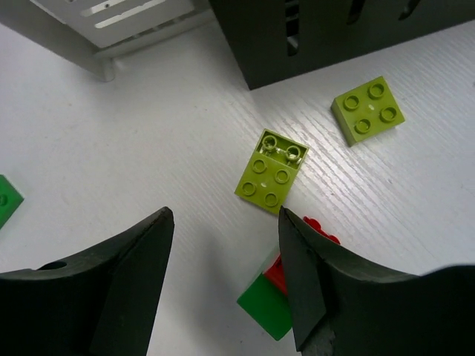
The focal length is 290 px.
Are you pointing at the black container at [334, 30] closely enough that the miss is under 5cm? nope
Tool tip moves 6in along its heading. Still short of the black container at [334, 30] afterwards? nope
